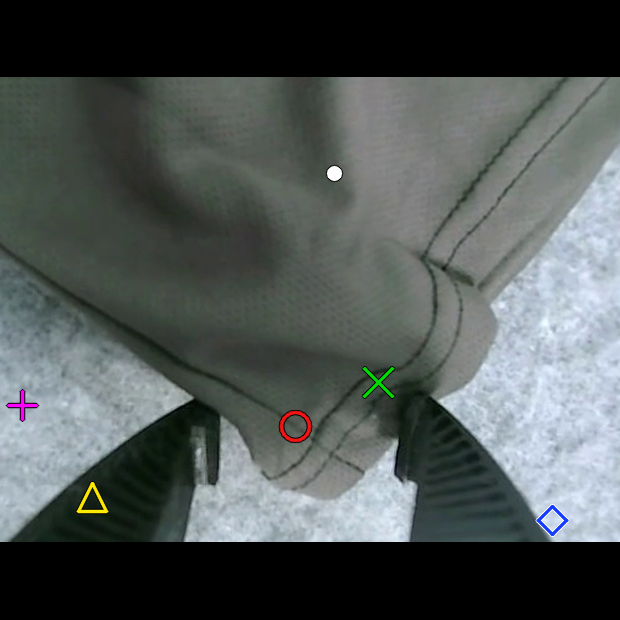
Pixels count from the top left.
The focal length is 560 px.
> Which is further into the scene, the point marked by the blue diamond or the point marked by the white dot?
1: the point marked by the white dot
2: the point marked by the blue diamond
2
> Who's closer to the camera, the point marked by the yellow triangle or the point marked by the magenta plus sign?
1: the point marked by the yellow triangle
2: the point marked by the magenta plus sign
1
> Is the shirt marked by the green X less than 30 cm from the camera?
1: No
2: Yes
2
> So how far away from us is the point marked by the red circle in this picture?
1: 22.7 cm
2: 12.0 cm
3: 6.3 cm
2
